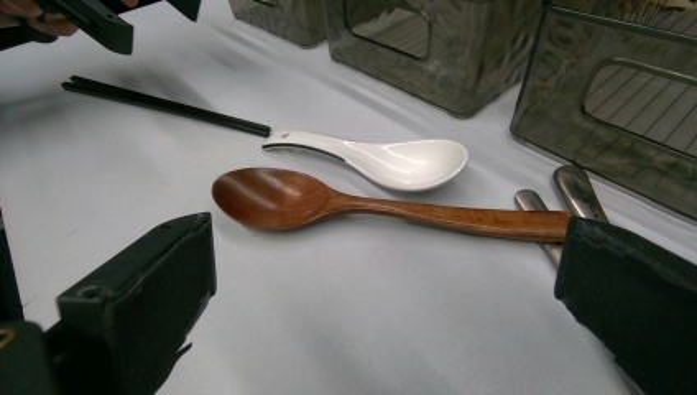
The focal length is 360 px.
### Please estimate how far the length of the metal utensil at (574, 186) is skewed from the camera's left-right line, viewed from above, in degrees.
89 degrees

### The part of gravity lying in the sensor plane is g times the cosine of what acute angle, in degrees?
47 degrees

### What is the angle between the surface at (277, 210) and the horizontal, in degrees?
19 degrees

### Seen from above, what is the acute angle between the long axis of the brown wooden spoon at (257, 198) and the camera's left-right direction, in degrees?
7 degrees

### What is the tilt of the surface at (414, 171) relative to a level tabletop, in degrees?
11 degrees

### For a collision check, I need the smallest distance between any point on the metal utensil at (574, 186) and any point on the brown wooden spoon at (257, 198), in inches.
0.4 inches

